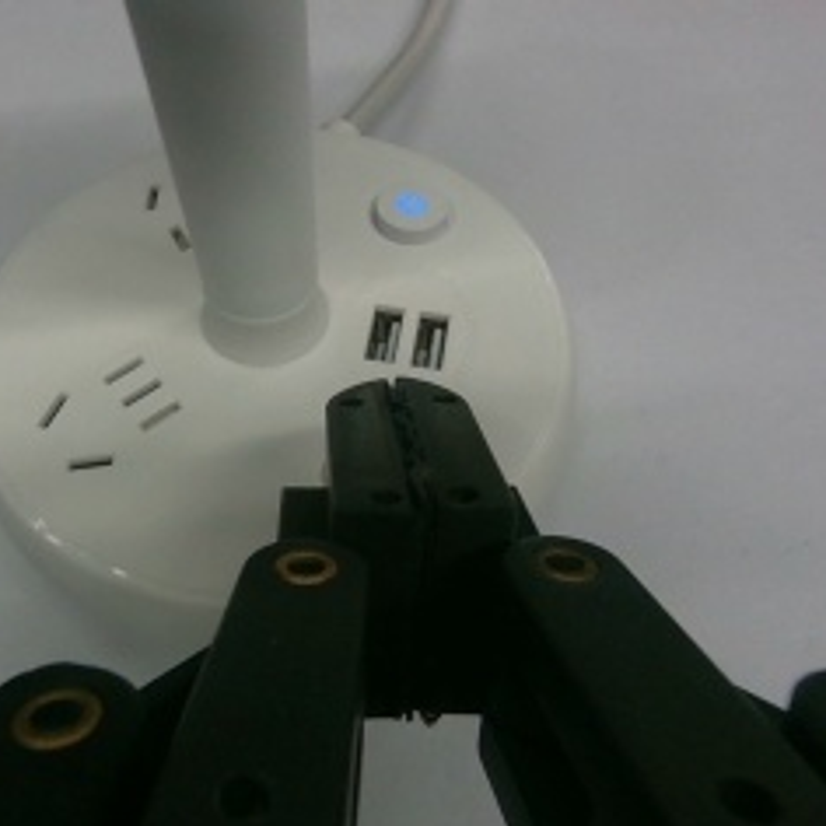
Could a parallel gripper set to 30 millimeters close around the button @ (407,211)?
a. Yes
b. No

a.

